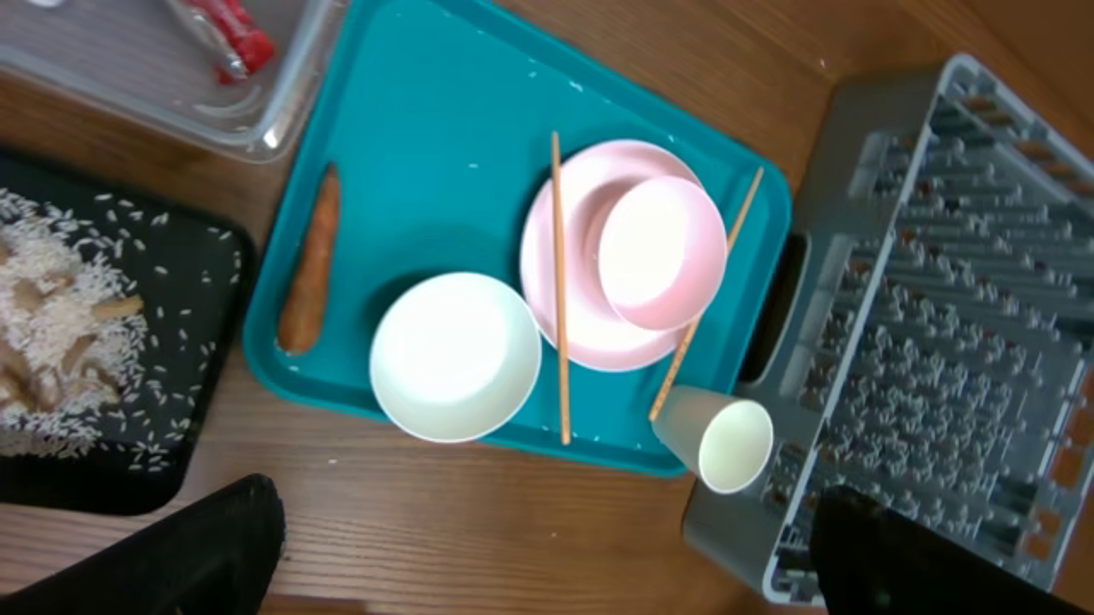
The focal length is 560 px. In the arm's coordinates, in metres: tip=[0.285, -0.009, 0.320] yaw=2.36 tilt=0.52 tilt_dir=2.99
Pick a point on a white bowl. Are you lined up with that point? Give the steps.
White bowl: pixel (457, 351)
Spot straight below the gripper: (354, 288)
Gap right in the picture ~ 0.068 m
Gap up in the picture ~ -0.047 m
Picture right, in the arm's axes = (cos(yaw), sin(yaw)) = (cos(2.36), sin(2.36)) = (-0.710, 0.704)
Picture up, in the arm's axes = (-sin(yaw), cos(yaw)) = (-0.704, -0.710)
Move = gap right * picture right + gap up * picture up = 0.068 * (-0.710, 0.704) + (-0.047) * (-0.704, -0.710) = (-0.015, 0.081) m
New position = tip + move = (0.285, -0.009) + (-0.015, 0.081) = (0.270, 0.072) m
Distance to move = sqrt((-0.015)**2 + 0.081**2) = 0.082 m
Lined up (within 0.02 m)? 0.082 >= 0.02, so no
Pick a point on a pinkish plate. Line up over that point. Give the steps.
Pinkish plate: pixel (612, 347)
Spot straight below the gripper: (354, 288)
Gap right in the picture ~ 0.205 m
Gap up in the picture ~ -0.059 m
Picture right, in the arm's axes = (cos(yaw), sin(yaw)) = (cos(2.36), sin(2.36)) = (-0.710, 0.704)
Picture up, in the arm's axes = (-sin(yaw), cos(yaw)) = (-0.704, -0.710)
Move = gap right * picture right + gap up * picture up = 0.205 * (-0.710, 0.704) + (-0.059) * (-0.704, -0.710) = (-0.104, 0.186) m
New position = tip + move = (0.285, -0.009) + (-0.104, 0.186) = (0.181, 0.177) m
Distance to move = sqrt((-0.104)**2 + 0.186**2) = 0.213 m
Lined up before moving (within 0.02 m)? 0.213 >= 0.02, so no
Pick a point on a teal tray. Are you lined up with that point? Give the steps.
Teal tray: pixel (453, 87)
Spot straight below the gripper: (354, 288)
Gap right in the picture ~ 0.072 m
Gap up in the picture ~ 0.140 m
Picture right, in the arm's axes = (cos(yaw), sin(yaw)) = (cos(2.36), sin(2.36)) = (-0.710, 0.704)
Picture up, in the arm's axes = (-sin(yaw), cos(yaw)) = (-0.704, -0.710)
Move = gap right * picture right + gap up * picture up = 0.072 * (-0.710, 0.704) + 0.140 * (-0.704, -0.710) = (-0.150, -0.049) m
New position = tip + move = (0.285, -0.009) + (-0.150, -0.049) = (0.135, -0.058) m
Distance to move = sqrt((-0.150)**2 + (-0.049)**2) = 0.158 m
Lined up (within 0.02 m)? 0.158 >= 0.02, so no
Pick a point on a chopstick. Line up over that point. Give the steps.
Chopstick: pixel (662, 395)
Spot straight below the gripper: (354, 288)
Gap right in the picture ~ 0.243 m
Gap up in the picture ~ -0.099 m
Picture right, in the arm's axes = (cos(yaw), sin(yaw)) = (cos(2.36), sin(2.36)) = (-0.710, 0.704)
Picture up, in the arm's axes = (-sin(yaw), cos(yaw)) = (-0.704, -0.710)
Move = gap right * picture right + gap up * picture up = 0.243 * (-0.710, 0.704) + (-0.099) * (-0.704, -0.710) = (-0.103, 0.241) m
New position = tip + move = (0.285, -0.009) + (-0.103, 0.241) = (0.182, 0.232) m
Distance to move = sqrt((-0.103)**2 + 0.241**2) = 0.262 m
Lined up before moving (within 0.02 m)? 0.262 >= 0.02, so no
